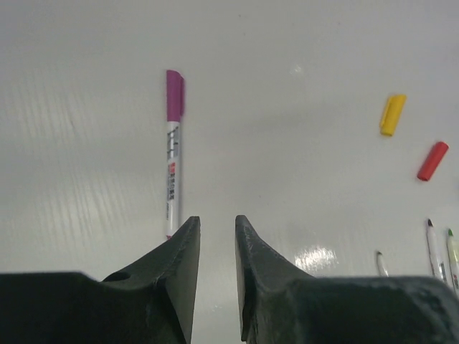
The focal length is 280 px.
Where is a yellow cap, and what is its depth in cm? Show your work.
Position in the image: (392, 115)
Endpoints: (384, 135), (398, 94)
Size in pixels = sqrt((398 - 384)^2 + (135 - 94)^2) = 43 px
True size: about 4.1 cm
Depth = focal length * true size / size in pixels = 280 * 4.1 / 43 = 26.7 cm
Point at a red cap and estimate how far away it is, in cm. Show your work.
Position in the image: (432, 160)
Endpoints: (421, 180), (443, 142)
Size in pixels = sqrt((443 - 421)^2 + (180 - 142)^2) = 44 px
True size: about 4.5 cm
Depth = focal length * true size / size in pixels = 280 * 4.5 / 44 = 28.6 cm
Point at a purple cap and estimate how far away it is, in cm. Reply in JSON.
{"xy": [174, 97], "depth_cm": 22.6}
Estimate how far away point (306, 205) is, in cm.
25.5
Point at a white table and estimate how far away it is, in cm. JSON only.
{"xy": [287, 43], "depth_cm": 25.3}
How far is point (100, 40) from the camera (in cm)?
22.3
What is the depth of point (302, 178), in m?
0.255
